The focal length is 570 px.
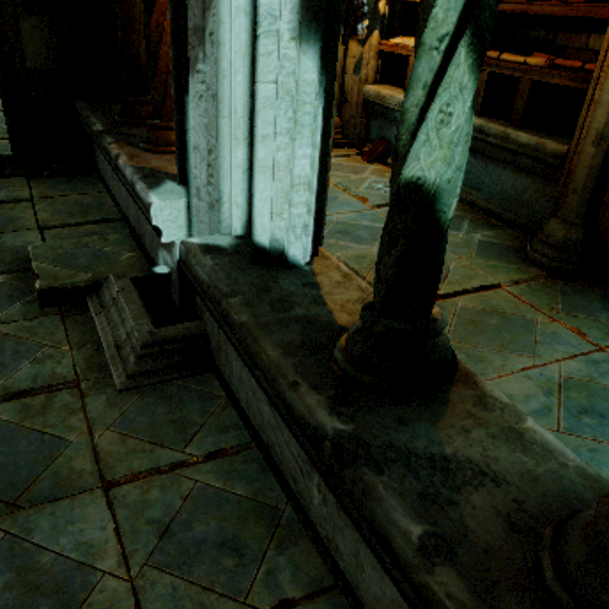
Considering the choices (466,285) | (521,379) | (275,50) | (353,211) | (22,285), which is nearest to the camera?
(275,50)

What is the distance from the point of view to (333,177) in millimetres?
6766

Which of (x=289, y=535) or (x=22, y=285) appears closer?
(x=289, y=535)

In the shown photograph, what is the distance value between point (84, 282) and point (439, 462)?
2.91 meters

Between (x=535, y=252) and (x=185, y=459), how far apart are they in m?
3.51

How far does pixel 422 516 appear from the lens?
1.47 meters

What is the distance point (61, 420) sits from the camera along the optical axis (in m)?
2.78

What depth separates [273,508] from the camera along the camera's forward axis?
2406 mm

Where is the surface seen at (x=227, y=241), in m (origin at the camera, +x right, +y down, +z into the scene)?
(-0.41, -0.32, 2.95)

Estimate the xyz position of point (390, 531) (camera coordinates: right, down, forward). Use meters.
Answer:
(0.22, 0.59, 1.45)

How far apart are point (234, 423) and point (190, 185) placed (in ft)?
4.83

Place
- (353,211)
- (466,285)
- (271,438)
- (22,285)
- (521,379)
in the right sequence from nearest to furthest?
(271,438), (521,379), (22,285), (466,285), (353,211)

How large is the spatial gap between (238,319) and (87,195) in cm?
400

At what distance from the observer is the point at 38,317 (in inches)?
140

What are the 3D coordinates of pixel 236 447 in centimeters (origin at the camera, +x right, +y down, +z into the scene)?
(-34, 70, 269)

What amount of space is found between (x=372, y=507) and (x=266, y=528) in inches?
37.5

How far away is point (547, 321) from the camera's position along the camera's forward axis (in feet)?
13.4

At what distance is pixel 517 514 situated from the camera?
59.4 inches

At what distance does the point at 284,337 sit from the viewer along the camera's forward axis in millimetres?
2179

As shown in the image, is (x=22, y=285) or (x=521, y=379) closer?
(x=521, y=379)

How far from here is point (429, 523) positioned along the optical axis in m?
1.46

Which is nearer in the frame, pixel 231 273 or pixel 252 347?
pixel 252 347

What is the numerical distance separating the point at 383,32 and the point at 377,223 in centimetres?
304
